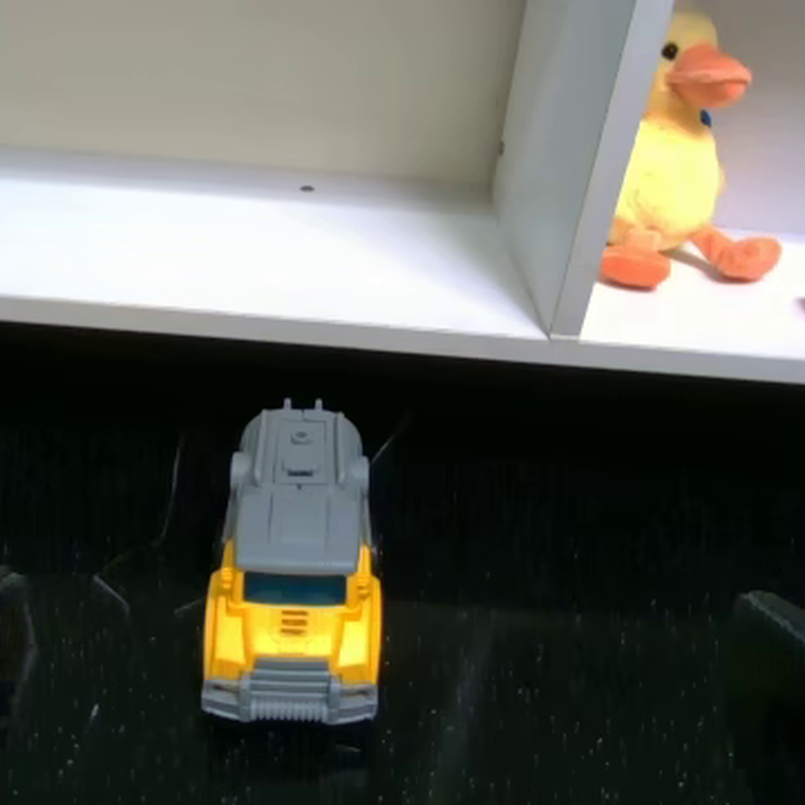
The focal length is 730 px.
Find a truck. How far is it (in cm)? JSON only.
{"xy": [296, 591], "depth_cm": 21.5}
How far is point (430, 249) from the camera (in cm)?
36.1
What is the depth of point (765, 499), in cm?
35.8
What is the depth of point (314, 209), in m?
0.399
